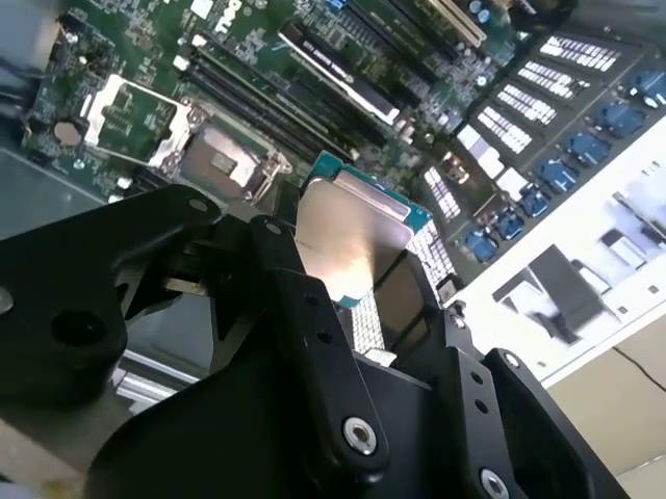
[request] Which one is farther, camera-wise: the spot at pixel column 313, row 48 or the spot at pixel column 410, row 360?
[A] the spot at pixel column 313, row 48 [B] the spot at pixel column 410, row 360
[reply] A
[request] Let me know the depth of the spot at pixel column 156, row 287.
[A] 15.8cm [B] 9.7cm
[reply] B
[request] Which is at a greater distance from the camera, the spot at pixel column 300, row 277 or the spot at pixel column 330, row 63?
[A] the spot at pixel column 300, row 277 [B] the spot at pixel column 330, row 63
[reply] B
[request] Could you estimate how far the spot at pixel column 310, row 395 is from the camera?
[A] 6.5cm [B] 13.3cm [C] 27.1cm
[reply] A
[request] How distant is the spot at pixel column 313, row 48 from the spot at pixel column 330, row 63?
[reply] 1.3cm
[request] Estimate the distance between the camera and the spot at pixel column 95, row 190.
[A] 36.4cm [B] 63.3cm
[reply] A
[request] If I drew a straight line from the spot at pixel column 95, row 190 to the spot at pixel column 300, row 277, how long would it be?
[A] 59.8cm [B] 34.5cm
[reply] B
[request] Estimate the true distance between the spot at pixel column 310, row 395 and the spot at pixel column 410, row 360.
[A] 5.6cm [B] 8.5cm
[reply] A
